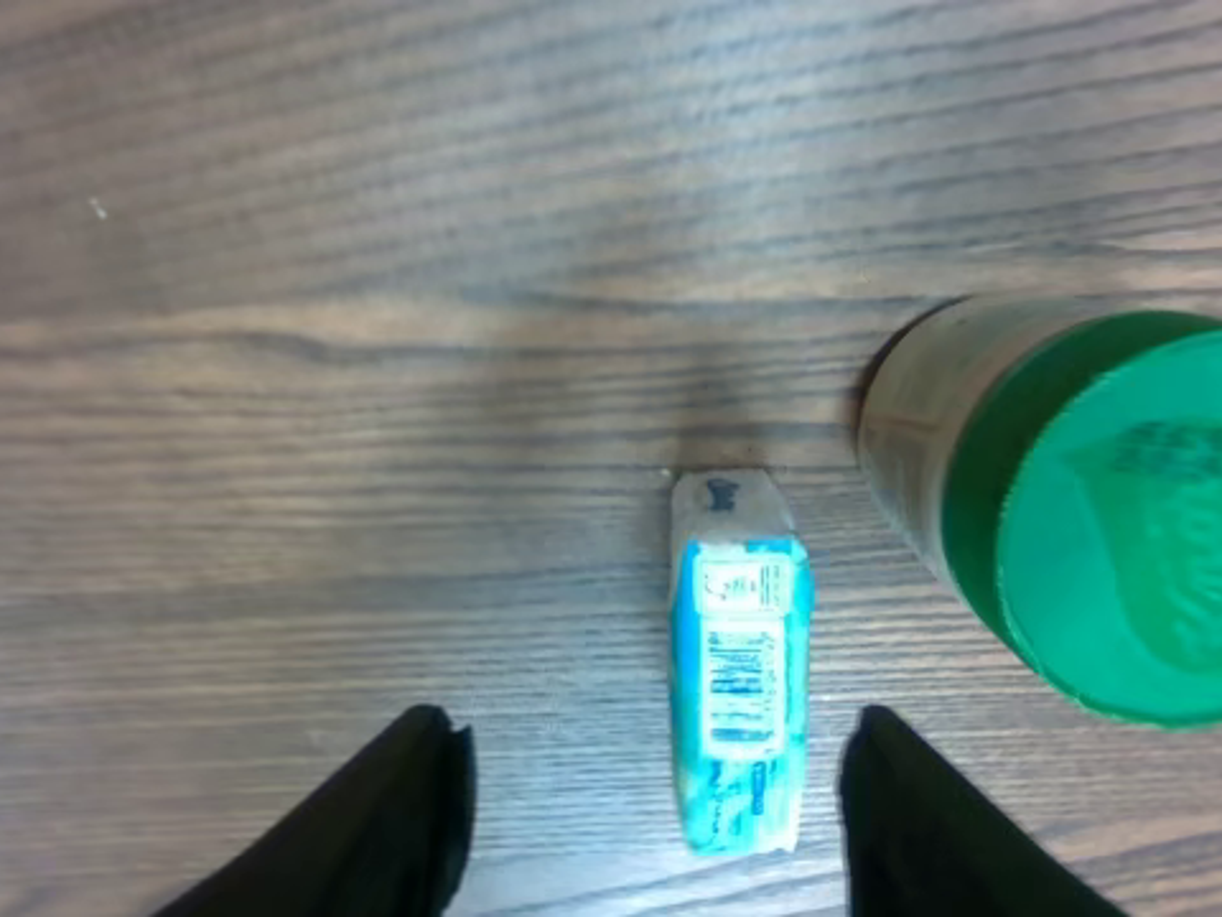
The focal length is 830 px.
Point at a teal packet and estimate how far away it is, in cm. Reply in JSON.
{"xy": [742, 582], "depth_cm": 16.3}
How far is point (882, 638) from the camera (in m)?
0.22
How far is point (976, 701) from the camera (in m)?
0.23
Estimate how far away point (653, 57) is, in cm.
18.8
